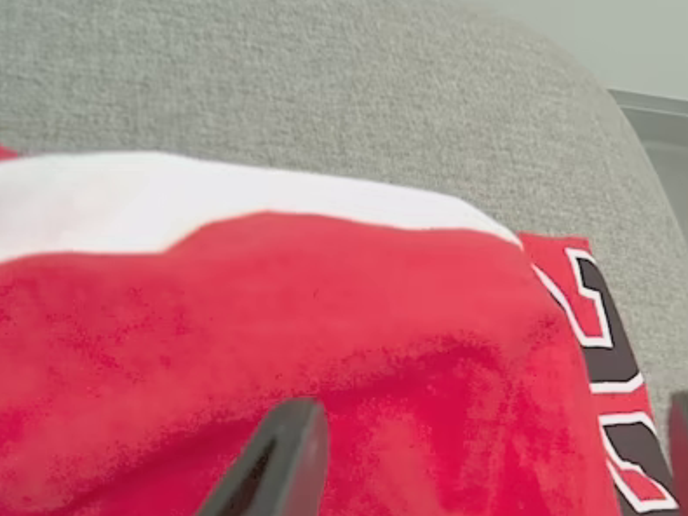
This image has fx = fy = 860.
- What's the length of the vector from pixel 431,65 to pixel 124,81?
1) 104 millimeters
2) 55 millimeters
- 1)
- Pixel 124,81 vs pixel 136,403, which is nearer the lens?
1) pixel 136,403
2) pixel 124,81
- 1)
- whats closer to the camera pixel 627,42 or pixel 392,13
1) pixel 392,13
2) pixel 627,42
- 1)
- How far is pixel 431,65 from me, looking through this camera?
1) 645 millimeters
2) 301 millimeters
- 2)
- Which is the far one, pixel 244,40 or pixel 110,112?
1) pixel 244,40
2) pixel 110,112
- 1)
- What is the direct line distance between pixel 392,13 and pixel 627,42?
1) 246 millimeters
2) 492 millimeters
- 2)
- Estimate the real-world distance between pixel 136,403 and pixel 110,112.
1) 115 millimeters
2) 76 millimeters
3) 173 millimeters
4) 51 millimeters
- 1)
